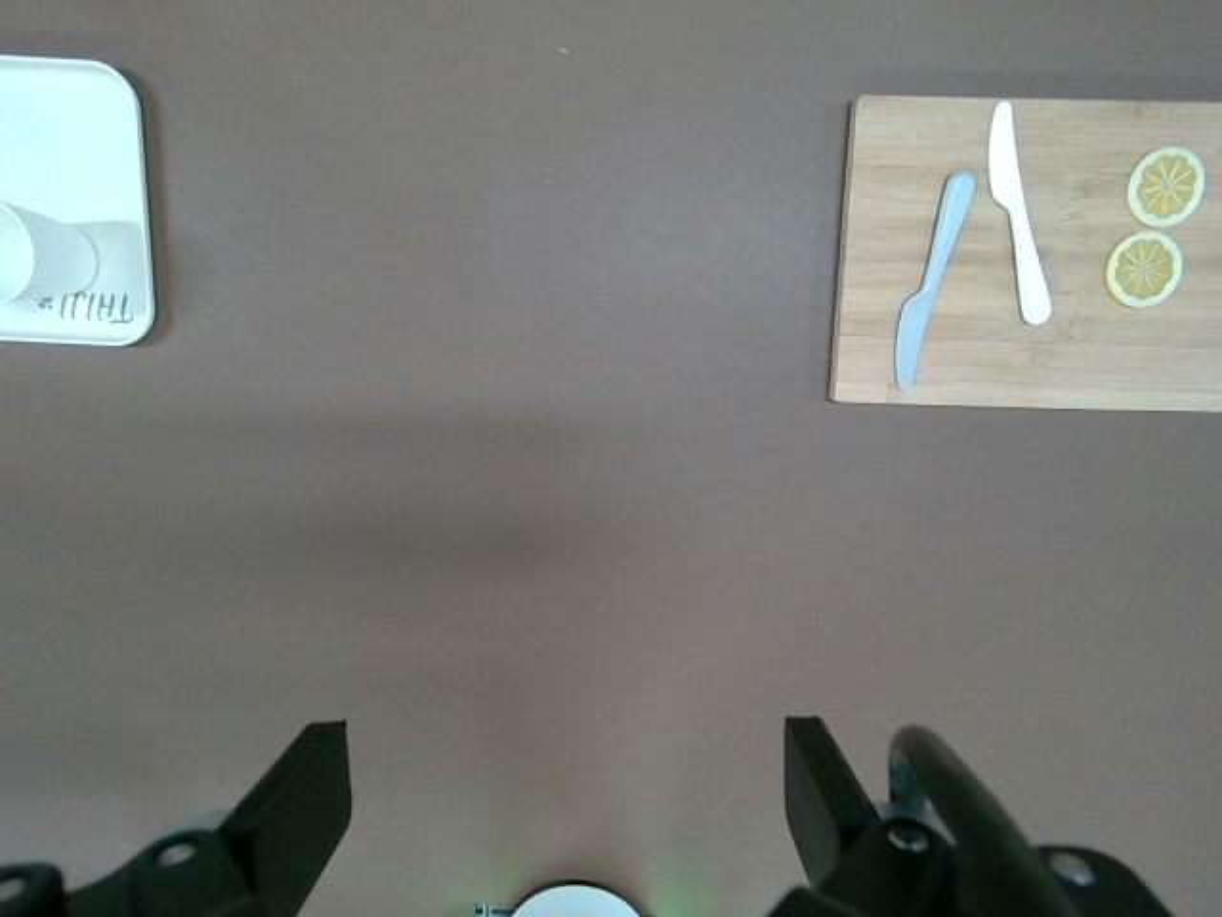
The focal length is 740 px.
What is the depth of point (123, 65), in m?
0.584
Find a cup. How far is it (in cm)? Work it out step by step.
Location: (37, 249)
Edges: (48, 216), (48, 295)
Size in pixels = 295 - 216 = 79 px
True size ≈ 5.9 cm
Distance = focal length * true size / size in pixels = 740 * 5.9 / 79 = 55.3 cm
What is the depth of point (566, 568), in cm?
65.6
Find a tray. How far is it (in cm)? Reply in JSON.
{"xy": [88, 134], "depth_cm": 58.9}
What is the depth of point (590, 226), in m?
0.603
